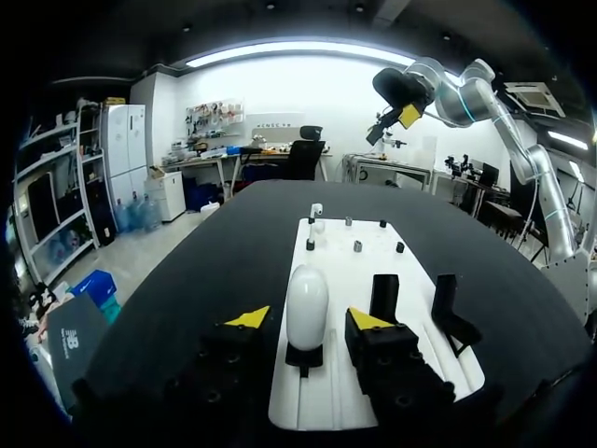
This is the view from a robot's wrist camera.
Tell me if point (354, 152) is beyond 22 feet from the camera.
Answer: No.
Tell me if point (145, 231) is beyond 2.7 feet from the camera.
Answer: Yes.
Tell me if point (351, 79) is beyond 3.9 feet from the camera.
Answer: Yes.
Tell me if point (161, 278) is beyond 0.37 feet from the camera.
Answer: Yes.
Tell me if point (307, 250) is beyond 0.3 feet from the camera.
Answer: Yes.
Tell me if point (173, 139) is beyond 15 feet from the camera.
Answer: No.
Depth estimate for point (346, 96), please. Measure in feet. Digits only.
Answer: 8.1
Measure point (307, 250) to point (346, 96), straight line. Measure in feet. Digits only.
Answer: 10.3
